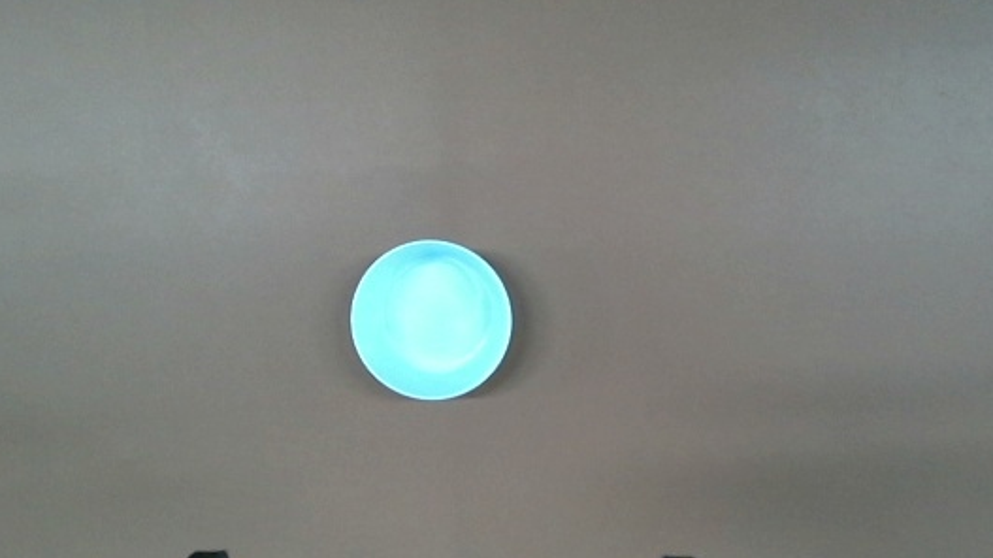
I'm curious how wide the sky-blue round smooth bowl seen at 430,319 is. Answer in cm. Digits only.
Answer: 12.3
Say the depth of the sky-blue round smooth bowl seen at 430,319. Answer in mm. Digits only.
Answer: 580
